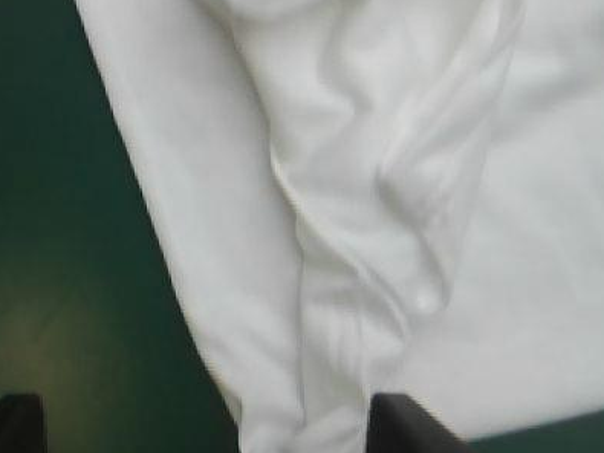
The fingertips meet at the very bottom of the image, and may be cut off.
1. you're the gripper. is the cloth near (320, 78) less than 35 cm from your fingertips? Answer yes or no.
Yes.
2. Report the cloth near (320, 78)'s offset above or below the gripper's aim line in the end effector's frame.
Up: 3.8 cm.
